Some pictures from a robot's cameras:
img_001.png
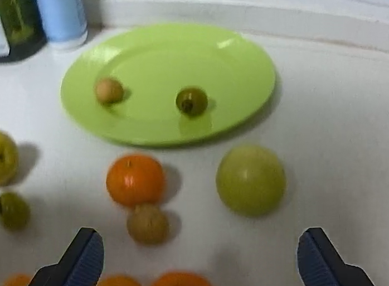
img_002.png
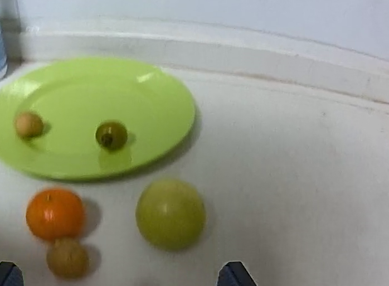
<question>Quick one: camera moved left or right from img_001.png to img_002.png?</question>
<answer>right</answer>
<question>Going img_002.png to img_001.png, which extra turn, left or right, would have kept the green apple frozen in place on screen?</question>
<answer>right</answer>
